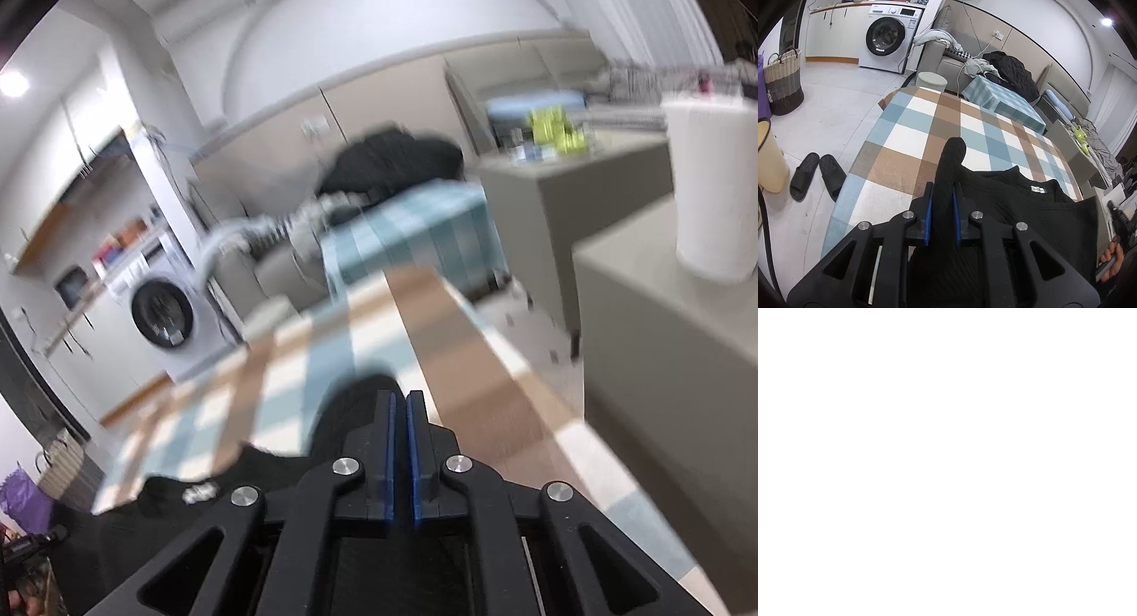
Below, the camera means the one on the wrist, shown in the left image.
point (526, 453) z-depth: 6.9 inches
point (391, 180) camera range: 63.1 inches
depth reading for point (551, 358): 31.3 inches
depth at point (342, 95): 83.8 inches
